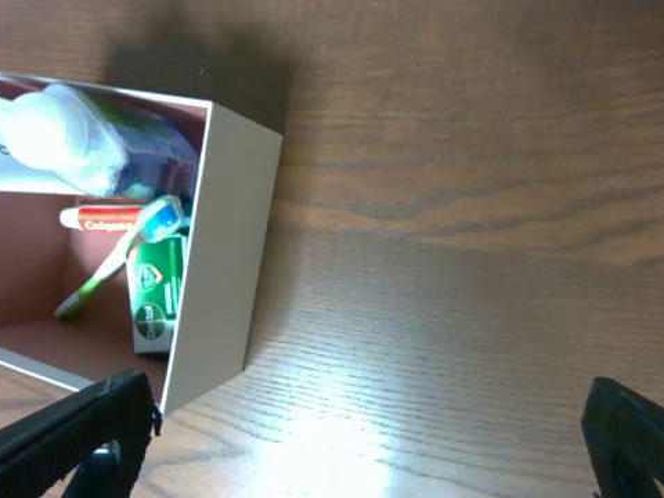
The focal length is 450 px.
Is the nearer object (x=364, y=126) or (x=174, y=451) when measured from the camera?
(x=364, y=126)

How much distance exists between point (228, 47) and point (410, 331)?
0.844 ft

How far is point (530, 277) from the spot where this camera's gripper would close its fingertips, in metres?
0.23

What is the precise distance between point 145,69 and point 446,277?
11.65 inches

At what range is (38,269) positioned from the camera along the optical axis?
0.39 m

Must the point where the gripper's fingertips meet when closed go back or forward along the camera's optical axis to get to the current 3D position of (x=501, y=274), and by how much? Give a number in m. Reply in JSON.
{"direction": "forward", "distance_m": 0.197}

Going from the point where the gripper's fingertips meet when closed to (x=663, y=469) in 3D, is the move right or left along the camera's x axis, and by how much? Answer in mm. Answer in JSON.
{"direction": "right", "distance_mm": 47}

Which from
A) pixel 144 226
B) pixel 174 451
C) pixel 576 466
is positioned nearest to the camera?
pixel 576 466

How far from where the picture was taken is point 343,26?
1.060 feet

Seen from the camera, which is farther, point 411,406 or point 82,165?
point 411,406

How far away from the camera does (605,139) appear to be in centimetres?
26.9

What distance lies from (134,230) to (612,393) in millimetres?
326

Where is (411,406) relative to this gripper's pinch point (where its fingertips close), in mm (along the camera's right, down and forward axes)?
(50, 77, 220)

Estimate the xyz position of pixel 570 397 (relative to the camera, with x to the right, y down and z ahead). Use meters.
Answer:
(0.155, 0.096, 0.279)

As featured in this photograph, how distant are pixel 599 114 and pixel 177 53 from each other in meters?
0.32

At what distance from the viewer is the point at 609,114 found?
0.878 feet

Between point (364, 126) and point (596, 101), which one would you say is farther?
point (364, 126)

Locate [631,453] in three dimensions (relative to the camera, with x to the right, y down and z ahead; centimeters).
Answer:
(5.4, 3.7, 7.6)

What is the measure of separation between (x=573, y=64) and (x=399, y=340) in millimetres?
216

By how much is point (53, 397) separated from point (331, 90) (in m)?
0.37

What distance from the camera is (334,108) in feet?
1.07

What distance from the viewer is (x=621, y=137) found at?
10.46 inches

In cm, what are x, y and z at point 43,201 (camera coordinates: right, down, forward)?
(-23.5, -3.9, 38.0)

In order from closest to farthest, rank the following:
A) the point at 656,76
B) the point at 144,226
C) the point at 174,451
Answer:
the point at 656,76 < the point at 144,226 < the point at 174,451

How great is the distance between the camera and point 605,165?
0.883 feet

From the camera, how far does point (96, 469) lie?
0.08m

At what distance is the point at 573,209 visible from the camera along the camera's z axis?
0.906 ft
